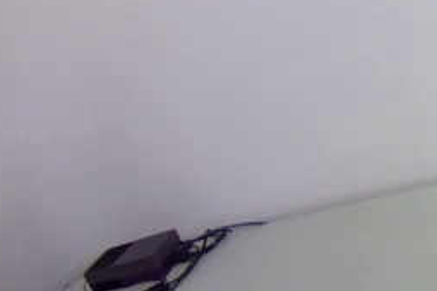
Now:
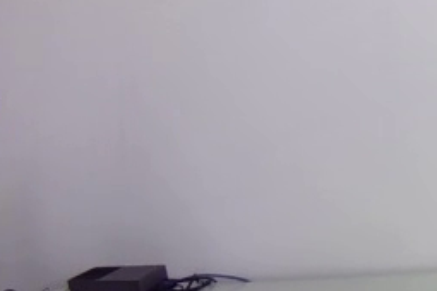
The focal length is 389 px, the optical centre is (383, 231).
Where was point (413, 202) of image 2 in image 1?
[422, 110]
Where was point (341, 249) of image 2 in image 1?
[354, 171]
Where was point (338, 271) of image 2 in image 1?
[354, 195]
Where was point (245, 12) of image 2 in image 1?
out of view
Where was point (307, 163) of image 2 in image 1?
[299, 89]
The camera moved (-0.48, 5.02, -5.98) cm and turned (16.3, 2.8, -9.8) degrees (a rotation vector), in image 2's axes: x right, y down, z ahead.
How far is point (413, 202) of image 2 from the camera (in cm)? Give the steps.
Match in image 1: (422, 110)
Lens distortion: too large to triangulate
Depth ≈ 79.0 cm
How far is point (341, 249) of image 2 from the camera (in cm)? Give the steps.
Match in image 1: (354, 171)
Lens distortion: small
Corrected for the turn = (354, 171) rotated by (-16.3, -2.8, 9.8) degrees = (336, 276)
Disparity in y = 276 − 249 = 27 px
Pixels from centre = 276 − 231 = 45 px
Depth = (focal length × move down − pixels from centre × move ahead) ÷ disparity = (389 × 5.02 − 45 × (-5.98)) ÷ 27 = (1952.78 − (-269.1)) ÷ 27 = 2221.88 ÷ 27 = 82.3 cm
